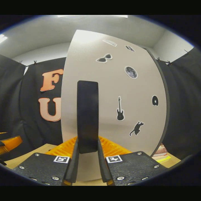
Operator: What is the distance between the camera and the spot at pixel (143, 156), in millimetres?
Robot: 63 mm
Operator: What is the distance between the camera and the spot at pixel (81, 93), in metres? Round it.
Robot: 0.12 m
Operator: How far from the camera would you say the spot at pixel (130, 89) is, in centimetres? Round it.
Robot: 19 cm
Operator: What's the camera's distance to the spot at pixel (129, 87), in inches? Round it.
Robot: 8 in
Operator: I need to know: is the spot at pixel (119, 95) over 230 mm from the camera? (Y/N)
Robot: N
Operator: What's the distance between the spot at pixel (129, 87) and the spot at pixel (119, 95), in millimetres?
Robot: 35 mm
